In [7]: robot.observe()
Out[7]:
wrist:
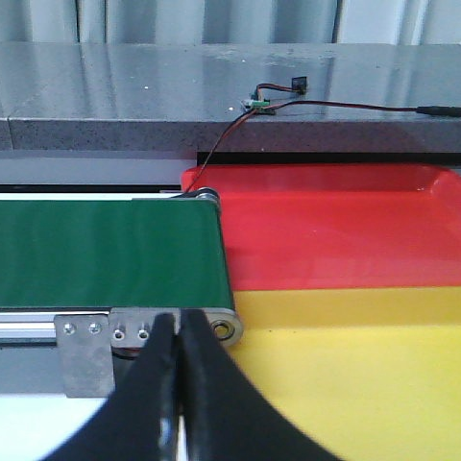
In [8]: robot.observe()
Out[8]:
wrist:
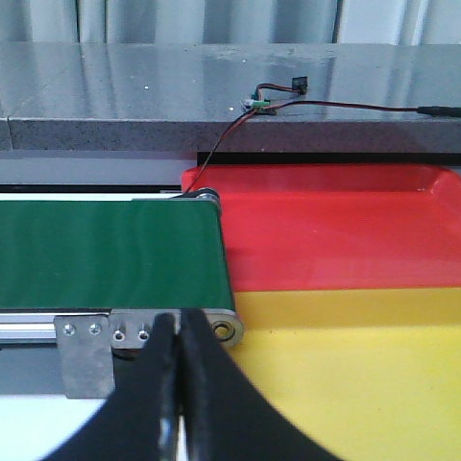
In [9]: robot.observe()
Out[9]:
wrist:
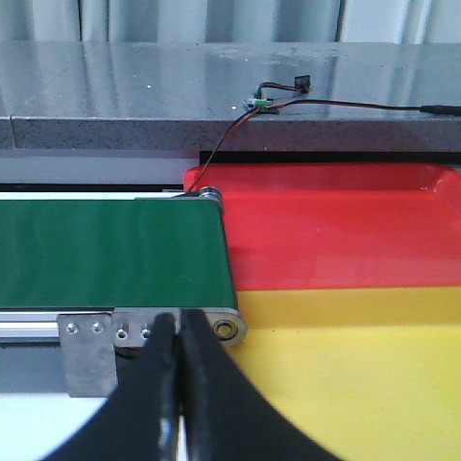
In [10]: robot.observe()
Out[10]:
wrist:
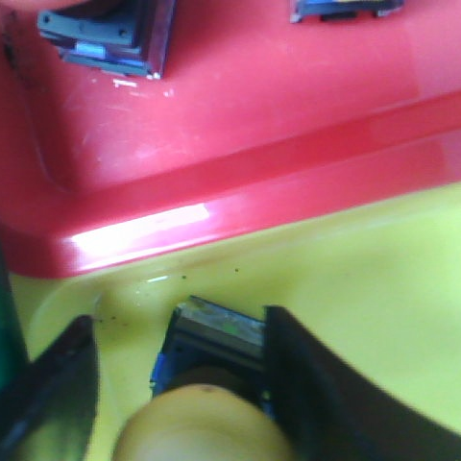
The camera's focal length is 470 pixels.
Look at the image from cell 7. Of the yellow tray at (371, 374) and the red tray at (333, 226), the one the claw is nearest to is the yellow tray.
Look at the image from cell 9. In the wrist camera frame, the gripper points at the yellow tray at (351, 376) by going down.
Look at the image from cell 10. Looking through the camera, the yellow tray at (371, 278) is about 0.161 m away.
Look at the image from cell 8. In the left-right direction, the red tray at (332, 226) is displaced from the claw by 0.164 m right.
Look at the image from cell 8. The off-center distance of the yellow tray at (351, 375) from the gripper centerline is 0.117 m right.
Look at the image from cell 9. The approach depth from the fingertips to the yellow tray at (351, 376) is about 0.172 m.
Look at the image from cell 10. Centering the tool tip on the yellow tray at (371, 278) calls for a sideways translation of 0.063 m right.
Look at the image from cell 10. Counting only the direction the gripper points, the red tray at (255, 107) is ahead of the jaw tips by 0.065 m.
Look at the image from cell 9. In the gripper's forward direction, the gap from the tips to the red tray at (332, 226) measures 0.378 m.
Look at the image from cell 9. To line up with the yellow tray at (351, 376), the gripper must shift right.
